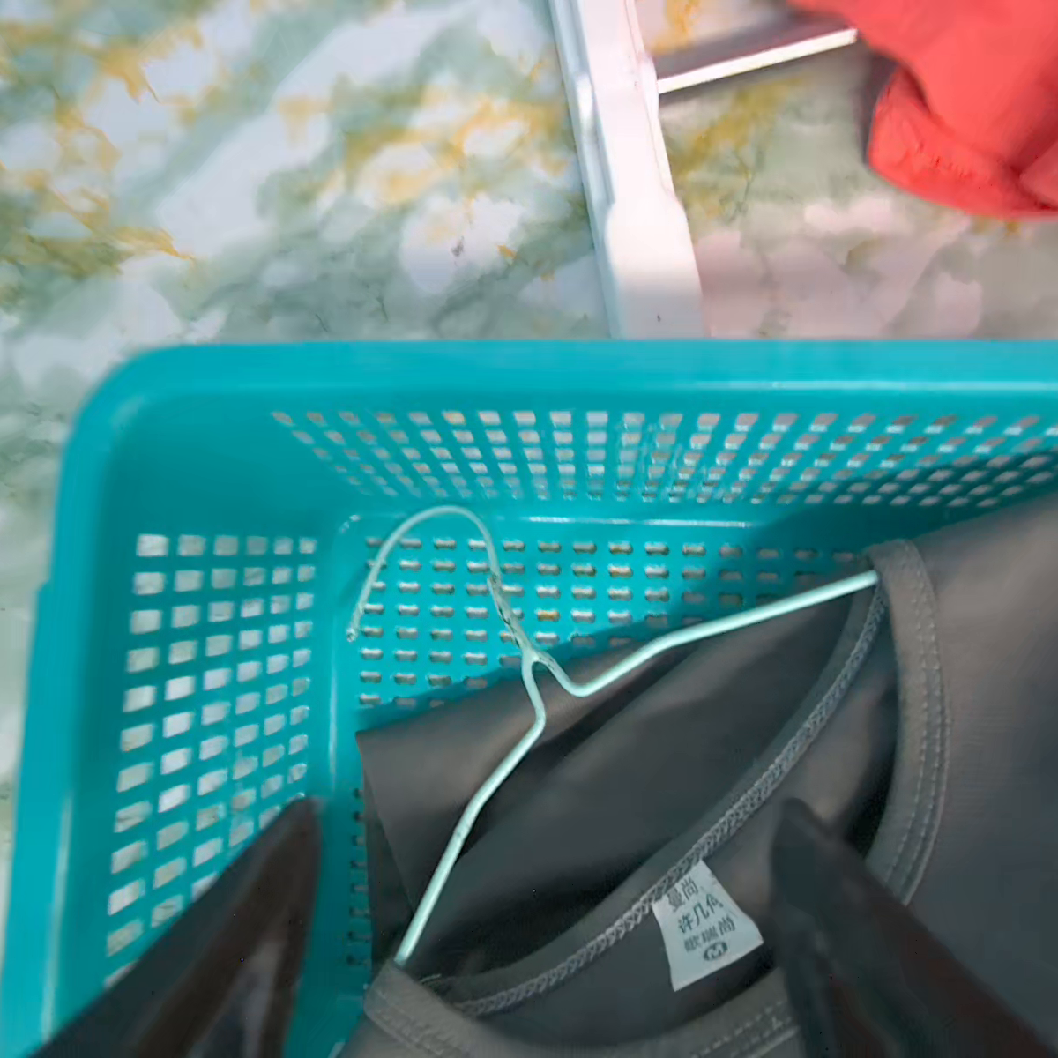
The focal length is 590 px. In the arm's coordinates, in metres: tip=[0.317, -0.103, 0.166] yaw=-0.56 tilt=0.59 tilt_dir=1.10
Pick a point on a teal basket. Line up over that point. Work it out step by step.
Teal basket: at (677, 479)
Spot straight below the gripper: (554, 677)
Gap right in the picture ≈ 0.047 m
Gap up in the picture ≈ 0.071 m
Picture right, in the arm's axes = (cos(yaw), sin(yaw)) = (cos(-0.56), sin(-0.56)) = (0.847, -0.531)
Picture up, in the arm's axes = (-sin(yaw), cos(yaw)) = (0.531, 0.847)
Move = gap right × picture right + gap up × picture up = 0.047 × (0.847, -0.531) + 0.071 × (0.531, 0.847) = (0.078, 0.035) m
New position = tip + move = (0.317, -0.103) + (0.078, 0.035) = (0.395, -0.068) m
Distance to move = √(0.078² + 0.035²) = 0.085 m
Lined up already (within 0.02 m)? 0.085 ≥ 0.02, so no
